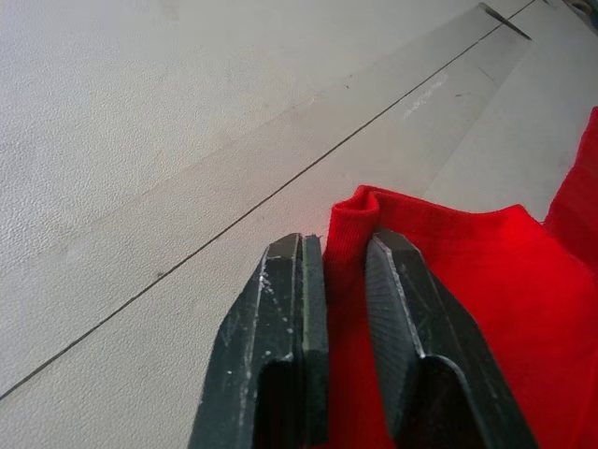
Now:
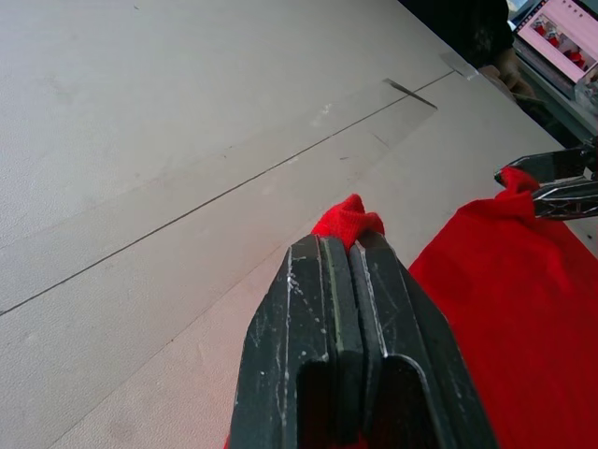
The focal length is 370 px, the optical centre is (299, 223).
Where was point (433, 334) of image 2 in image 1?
on the gripper
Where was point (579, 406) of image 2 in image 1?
out of view
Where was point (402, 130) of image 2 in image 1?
[505, 65]
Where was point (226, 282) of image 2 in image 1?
hidden
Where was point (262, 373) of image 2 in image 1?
on the gripper
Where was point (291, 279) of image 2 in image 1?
on the gripper
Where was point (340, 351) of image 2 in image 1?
on the gripper
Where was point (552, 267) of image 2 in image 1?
out of view
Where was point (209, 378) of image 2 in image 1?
hidden
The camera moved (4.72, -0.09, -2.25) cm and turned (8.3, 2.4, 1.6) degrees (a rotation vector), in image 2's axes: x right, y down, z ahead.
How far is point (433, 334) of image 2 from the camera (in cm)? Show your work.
Same point in image 1: it moves with the camera, so can't triangulate
Depth by eye: about 6.0 cm
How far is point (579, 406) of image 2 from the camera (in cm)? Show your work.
Same point in image 1: out of view, so can't triangulate
Depth by eye: about 17.8 cm
